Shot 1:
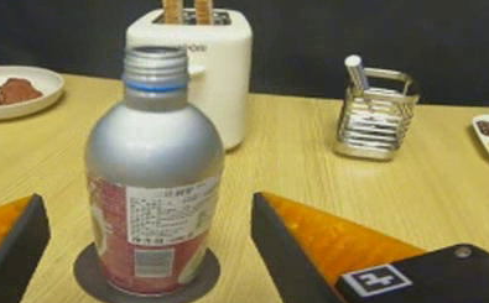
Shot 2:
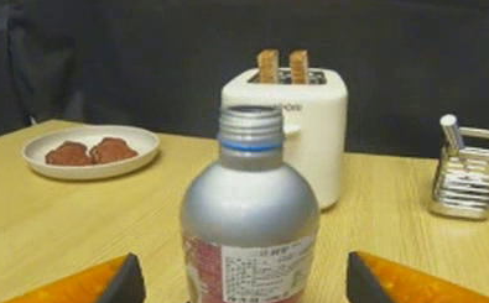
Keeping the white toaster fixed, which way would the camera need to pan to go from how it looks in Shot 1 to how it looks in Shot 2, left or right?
left
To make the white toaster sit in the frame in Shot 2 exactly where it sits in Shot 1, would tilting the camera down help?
yes
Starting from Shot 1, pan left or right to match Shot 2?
left
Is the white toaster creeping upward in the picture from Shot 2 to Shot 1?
yes
